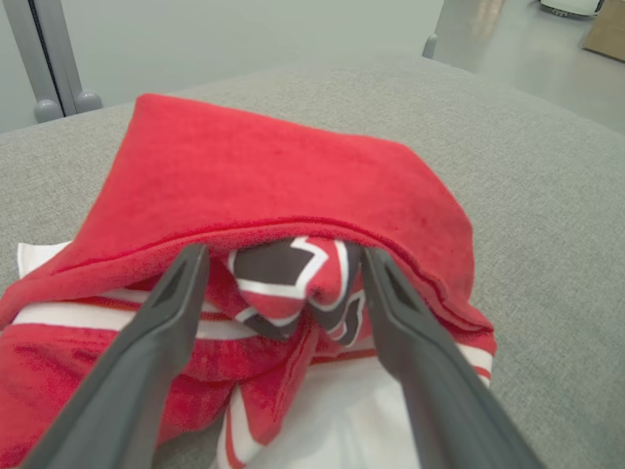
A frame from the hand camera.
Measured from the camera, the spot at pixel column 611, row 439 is 19.1 centimeters away.
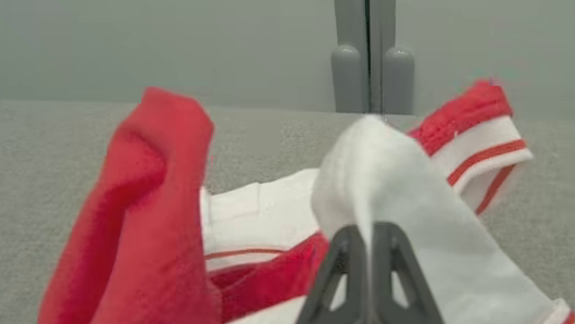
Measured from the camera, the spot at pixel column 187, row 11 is 71.1 centimeters away.
